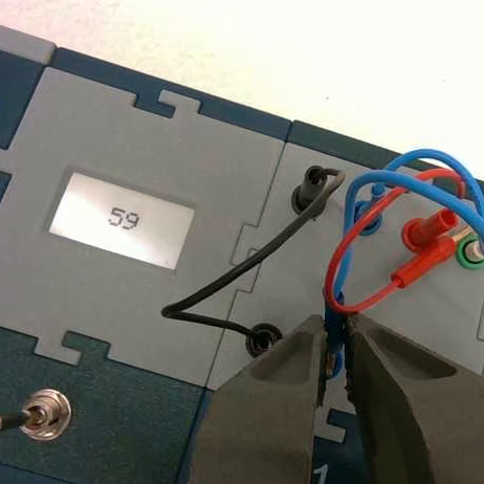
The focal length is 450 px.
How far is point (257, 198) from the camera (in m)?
0.177
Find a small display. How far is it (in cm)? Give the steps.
Position in the image: (110, 217)
Edges: (60, 201), (185, 240)
Apparent span = √((185 - 60)² + (240 - 201)²) = 131 px
Real span ≈ 5.0 cm
Depth = focal length × real span / apparent span = 450 × 5.0 / 131 = 17.2 cm
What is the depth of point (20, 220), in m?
0.166
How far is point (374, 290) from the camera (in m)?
0.175
